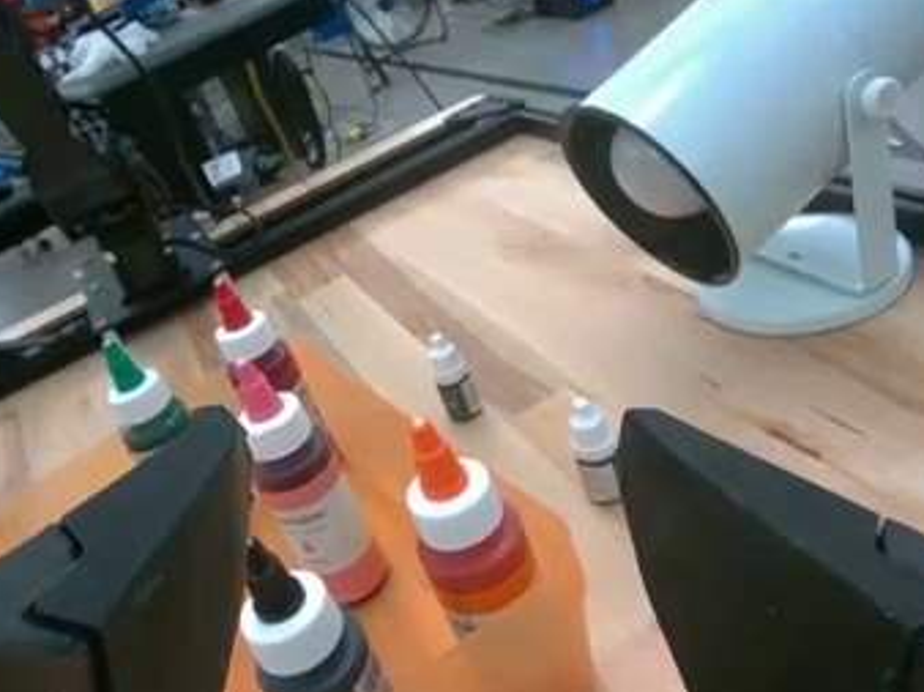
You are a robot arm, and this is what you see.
wrist-cam end effector alignment to the black-tipped bottle - 1.9 centimeters left / 13.8 centimeters down.
the white cap at 291,641 offset from fingertips - 2.8 centimeters left / 12.5 centimeters down / 10.3 centimeters forward.
the black-tipped bottle approach depth from fingertips - 10.2 centimeters.
